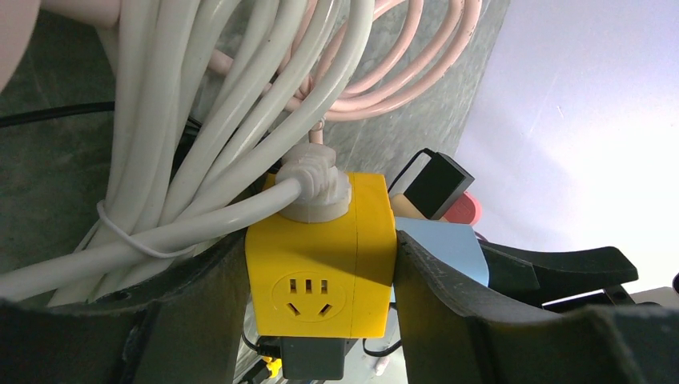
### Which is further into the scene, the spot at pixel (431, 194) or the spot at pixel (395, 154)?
the spot at pixel (395, 154)

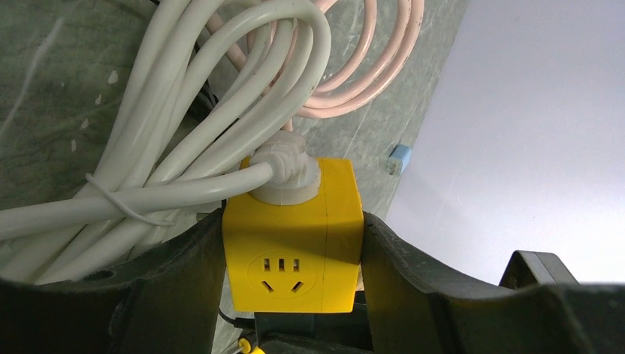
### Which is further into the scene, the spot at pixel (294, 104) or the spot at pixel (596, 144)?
the spot at pixel (596, 144)

